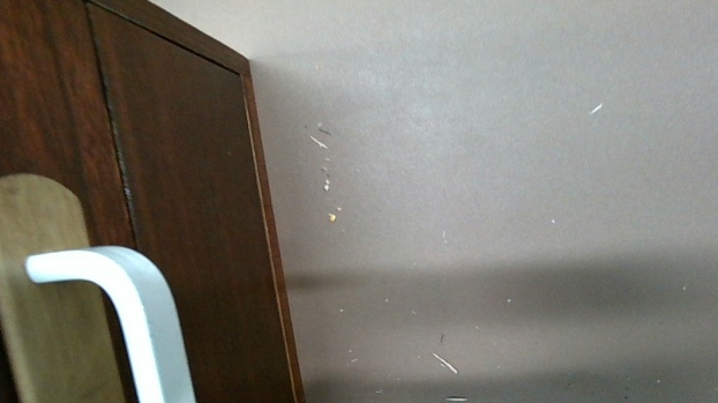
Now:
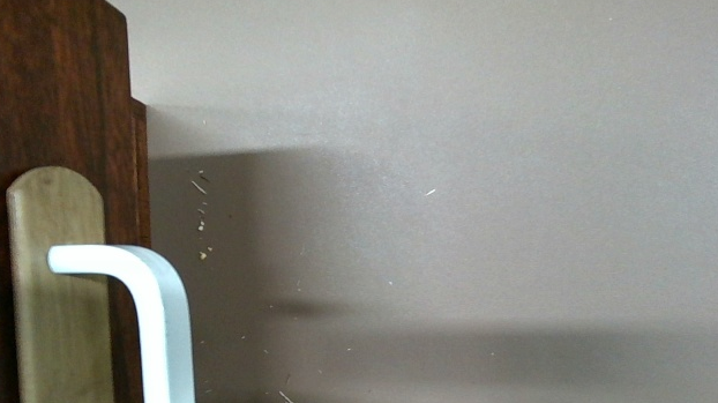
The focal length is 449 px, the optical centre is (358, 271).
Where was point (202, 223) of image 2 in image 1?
[327, 181]
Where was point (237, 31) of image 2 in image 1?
out of view
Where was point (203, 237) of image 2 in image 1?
[330, 197]
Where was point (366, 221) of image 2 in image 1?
[518, 153]
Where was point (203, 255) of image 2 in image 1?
[333, 217]
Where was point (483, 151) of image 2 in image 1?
[662, 48]
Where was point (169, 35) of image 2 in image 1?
out of view
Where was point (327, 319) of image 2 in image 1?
[480, 270]
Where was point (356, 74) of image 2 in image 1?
out of view
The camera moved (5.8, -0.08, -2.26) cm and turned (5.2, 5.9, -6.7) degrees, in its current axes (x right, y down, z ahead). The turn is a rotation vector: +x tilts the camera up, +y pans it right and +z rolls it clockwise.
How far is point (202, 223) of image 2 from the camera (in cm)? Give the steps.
Same point in image 1: (327, 181)
Lens distortion: small
Corrected for the turn = (327, 181) rotated by (-5.2, -5.9, 6.7) degrees = (289, 216)
Parallax in x = 289 - 202 = 87 px
Pixels from centre = 289 - 358 = -69 px
Depth = (focal length * move right - pixels from centre * move ahead) / parallax = (449 * 5.8 - (-69) * (-2.26)) / 87 = (2604.2 - 155.94) / 87 = 2448.26 / 87 = 28.1 cm
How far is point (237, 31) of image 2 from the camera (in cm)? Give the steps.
Same point in image 1: out of view, so can't triangulate
Estimated depth: about 26.5 cm
